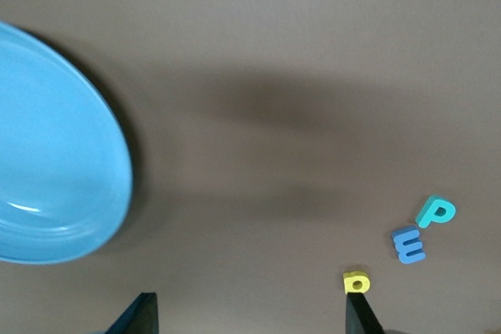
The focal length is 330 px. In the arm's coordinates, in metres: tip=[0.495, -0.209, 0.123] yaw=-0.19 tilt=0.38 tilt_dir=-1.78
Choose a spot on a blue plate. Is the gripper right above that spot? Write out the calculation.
Blue plate: pixel (51, 156)
Going straight down, the gripper lands at: (261, 180)
Error right in the image ~ -0.171 m
Error up in the image ~ 0.026 m
Image right, in the arm's axes = (cos(yaw), sin(yaw)) = (cos(-0.19), sin(-0.19)) = (0.982, -0.189)
Image up, in the arm's axes = (-sin(yaw), cos(yaw)) = (0.189, 0.982)
Move = error right * image right + error up * image up = -0.171 * (0.982, -0.189) + 0.026 * (0.189, 0.982) = (-0.163, 0.058) m
Target = tip + move = (0.495, -0.209) + (-0.163, 0.058) = (0.332, -0.151) m
Length of the move = sqrt((-0.163)**2 + 0.058**2) = 0.173 m
Lined up (within 0.02 m)? 0.173 >= 0.02, so no
